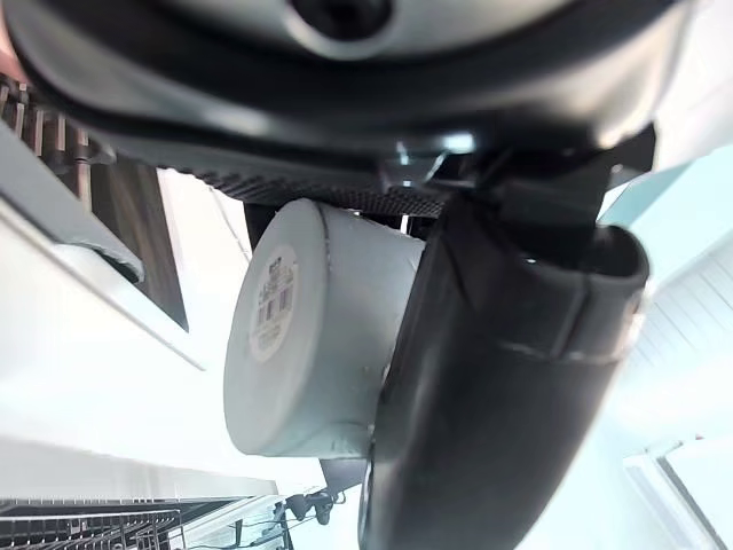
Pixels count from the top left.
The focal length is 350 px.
(1) Estimate how far from the lens the surface at x=418, y=431 is. I need it in inches. Format: JSON
Solution: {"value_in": 2.5}
(2) Find how much deeper the surface at x=347, y=224 is than the surface at x=72, y=70 in this image. I need it in inches. Format: JSON
Solution: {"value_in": 1.6}
(3) What's the depth to the surface at x=380, y=177? I need it in inches. Format: JSON
Solution: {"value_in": 2.5}
